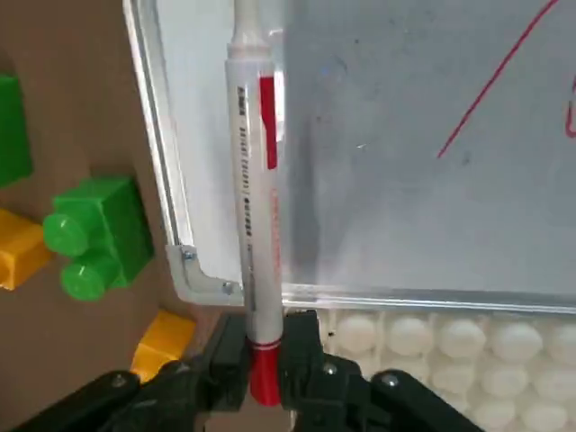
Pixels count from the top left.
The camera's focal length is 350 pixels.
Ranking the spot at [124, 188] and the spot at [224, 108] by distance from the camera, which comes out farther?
The spot at [124, 188]

